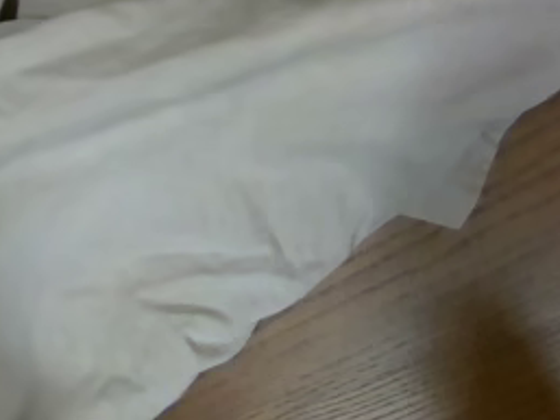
Find the depth of the surface at (177, 362). Use cm.
=> 38.1 centimetres
Tell me the distance between the camera and the surface at (116, 364). Use cm.
=> 38.6 centimetres
The surface at (120, 59) vs the surface at (173, 416): is the first one farther from the camera? True or false?
=> false
Give me the range from the camera to the surface at (343, 157). Use cm.
=> 34.5 centimetres
What's the depth of the surface at (96, 227) in this frame (cm)?
=> 36.5 centimetres
distance camera the surface at (72, 268)
Use cm.
=> 37.4 centimetres
